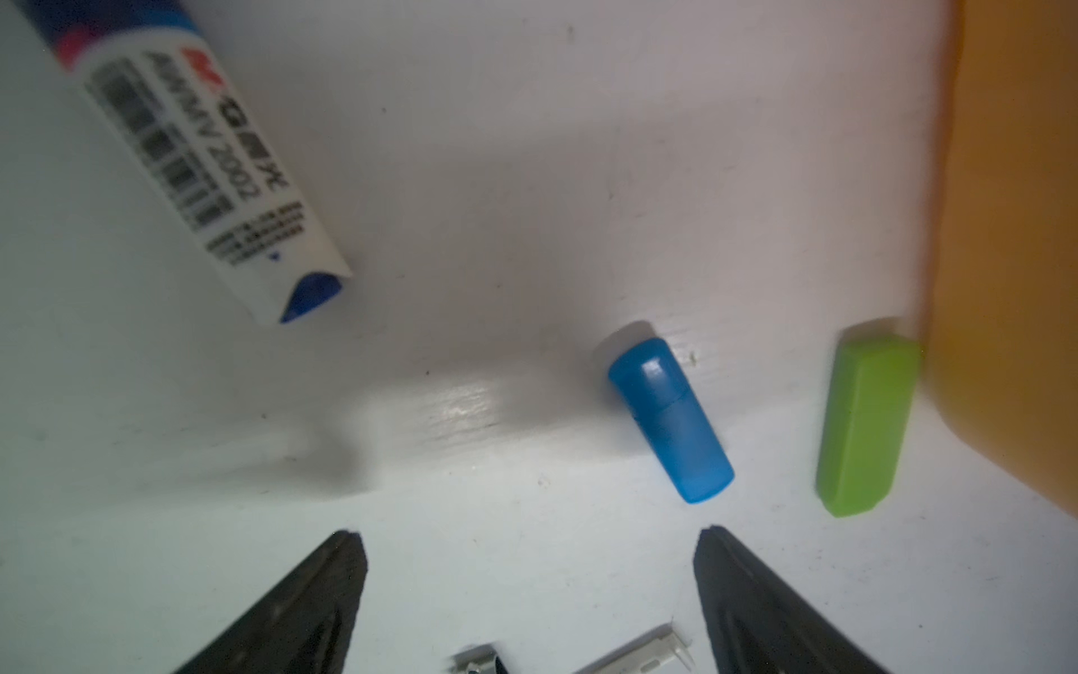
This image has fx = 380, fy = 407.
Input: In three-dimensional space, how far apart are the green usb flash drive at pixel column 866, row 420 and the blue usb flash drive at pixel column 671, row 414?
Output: 5.8 centimetres
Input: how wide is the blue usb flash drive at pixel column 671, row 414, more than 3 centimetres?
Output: No
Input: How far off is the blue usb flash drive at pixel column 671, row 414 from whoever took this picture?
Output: 9.8 centimetres
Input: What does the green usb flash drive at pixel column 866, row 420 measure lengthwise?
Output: 5.8 centimetres
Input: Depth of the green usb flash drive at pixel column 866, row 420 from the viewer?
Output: 10.6 centimetres
